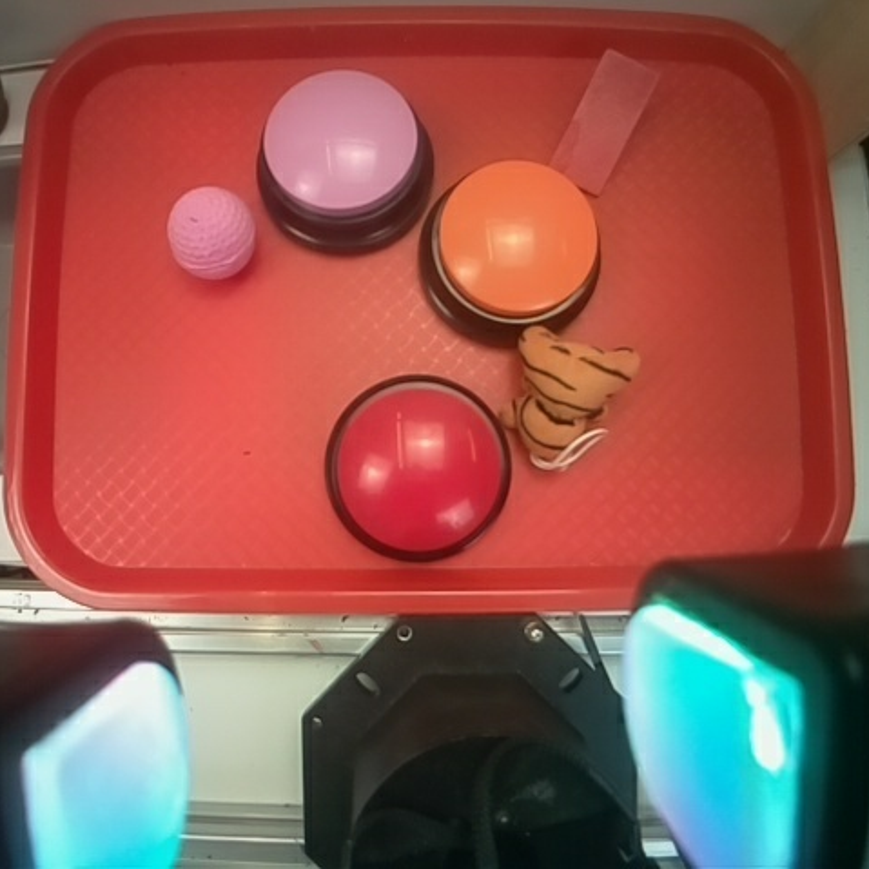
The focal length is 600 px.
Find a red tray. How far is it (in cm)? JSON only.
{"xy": [78, 488], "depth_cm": 28.7}
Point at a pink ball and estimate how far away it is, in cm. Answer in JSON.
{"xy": [211, 234], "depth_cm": 26.5}
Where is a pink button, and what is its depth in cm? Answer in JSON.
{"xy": [343, 151], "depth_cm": 26.3}
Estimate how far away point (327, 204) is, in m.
0.27
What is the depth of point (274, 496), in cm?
29.0
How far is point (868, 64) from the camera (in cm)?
26.6
